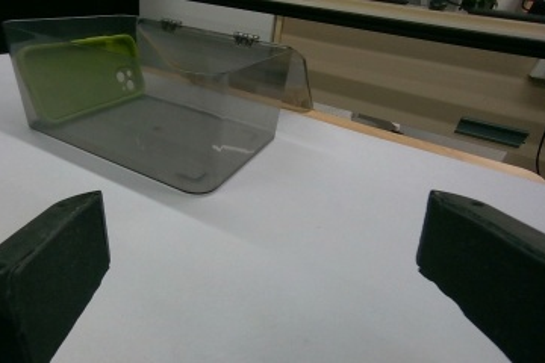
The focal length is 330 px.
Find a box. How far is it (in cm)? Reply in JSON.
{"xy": [159, 94], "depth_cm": 23.6}
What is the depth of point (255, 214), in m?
0.257
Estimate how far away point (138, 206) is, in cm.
24.9
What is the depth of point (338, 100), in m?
1.454
